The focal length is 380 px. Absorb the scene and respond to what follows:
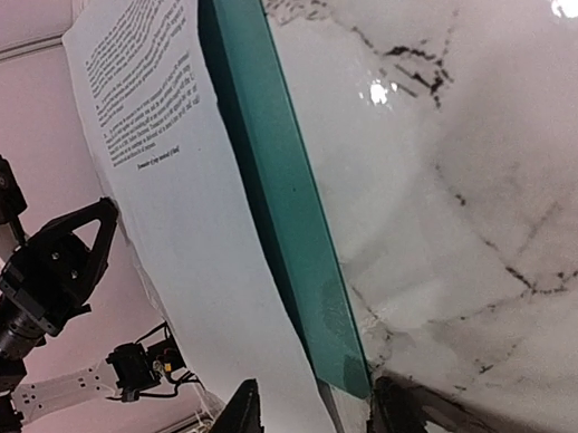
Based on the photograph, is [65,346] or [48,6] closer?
[48,6]

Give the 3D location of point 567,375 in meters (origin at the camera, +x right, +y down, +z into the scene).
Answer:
(0.044, 0.026, 0.046)

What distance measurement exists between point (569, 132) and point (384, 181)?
0.037 m

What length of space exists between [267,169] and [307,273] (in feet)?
0.104

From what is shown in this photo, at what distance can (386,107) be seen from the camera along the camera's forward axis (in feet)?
0.204

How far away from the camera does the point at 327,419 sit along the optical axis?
0.433 ft

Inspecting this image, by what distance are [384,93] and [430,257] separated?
0.099 ft

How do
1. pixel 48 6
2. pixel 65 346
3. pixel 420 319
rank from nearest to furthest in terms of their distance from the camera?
pixel 420 319 < pixel 48 6 < pixel 65 346

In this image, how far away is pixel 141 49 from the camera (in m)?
0.165

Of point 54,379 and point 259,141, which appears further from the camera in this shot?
point 54,379

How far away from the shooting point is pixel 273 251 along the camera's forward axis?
12.0cm

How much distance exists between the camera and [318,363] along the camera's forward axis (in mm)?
121

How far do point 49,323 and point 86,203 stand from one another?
643mm

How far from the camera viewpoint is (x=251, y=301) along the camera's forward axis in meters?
0.148

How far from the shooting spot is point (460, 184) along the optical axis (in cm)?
5.5

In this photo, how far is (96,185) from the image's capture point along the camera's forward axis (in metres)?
0.822

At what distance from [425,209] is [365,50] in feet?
0.098

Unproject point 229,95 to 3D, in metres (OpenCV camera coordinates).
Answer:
(-0.018, -0.037, 0.111)

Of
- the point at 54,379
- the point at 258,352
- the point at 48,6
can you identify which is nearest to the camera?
the point at 258,352

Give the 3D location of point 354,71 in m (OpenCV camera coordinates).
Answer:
(0.012, -0.026, 0.066)

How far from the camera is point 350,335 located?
9.8cm

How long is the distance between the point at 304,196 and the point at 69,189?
870 millimetres

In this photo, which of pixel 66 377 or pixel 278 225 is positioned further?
pixel 66 377
